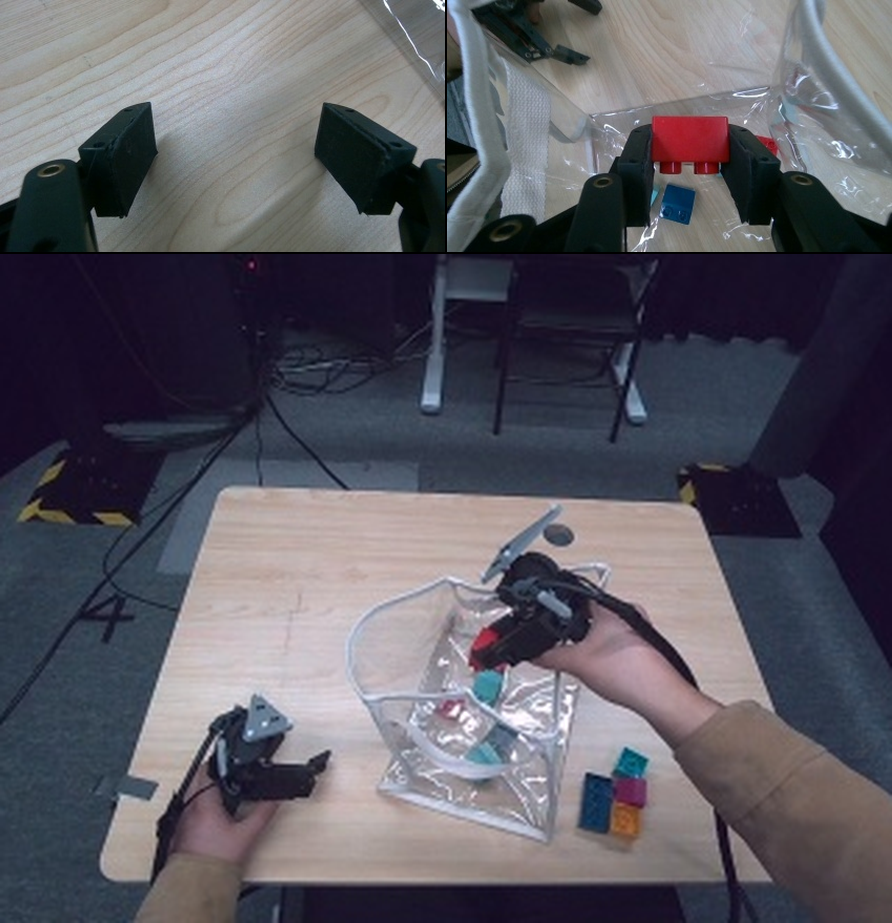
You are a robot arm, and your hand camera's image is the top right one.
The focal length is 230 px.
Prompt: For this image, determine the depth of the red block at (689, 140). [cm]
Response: 9.5cm

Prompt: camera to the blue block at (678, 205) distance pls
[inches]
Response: 9.3in

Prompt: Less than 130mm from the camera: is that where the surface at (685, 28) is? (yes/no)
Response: No

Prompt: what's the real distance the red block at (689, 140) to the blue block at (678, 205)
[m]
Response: 0.160m

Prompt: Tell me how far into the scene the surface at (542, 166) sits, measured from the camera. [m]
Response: 0.158m

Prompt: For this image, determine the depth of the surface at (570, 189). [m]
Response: 0.271m

